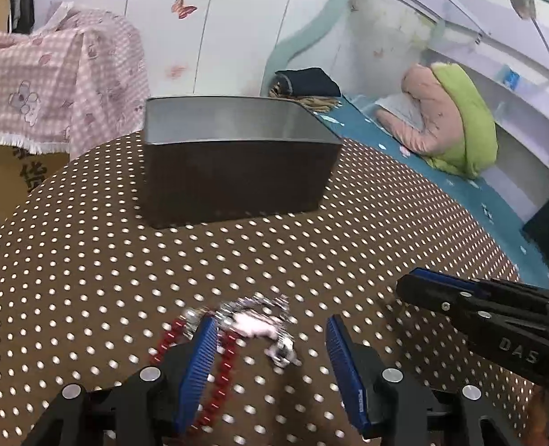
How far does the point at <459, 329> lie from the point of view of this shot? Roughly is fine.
Approximately 0.11 m.
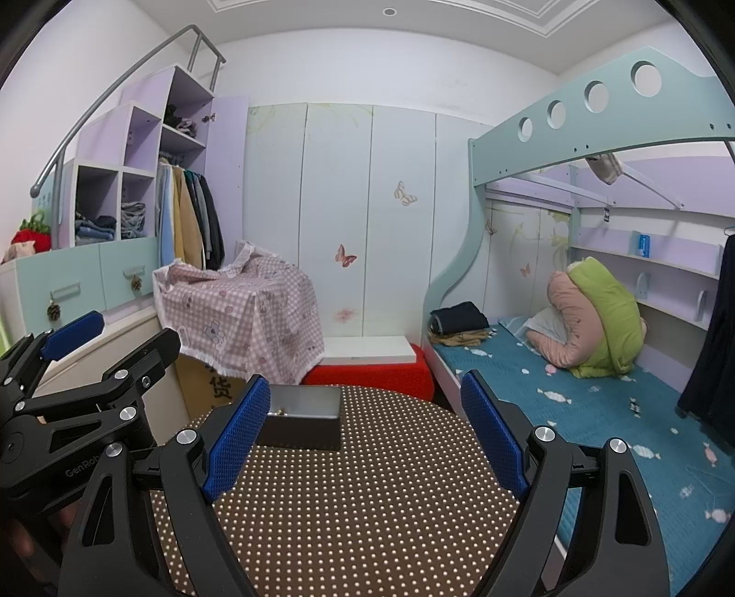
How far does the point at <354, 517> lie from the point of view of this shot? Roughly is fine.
Approximately 0.28 m.
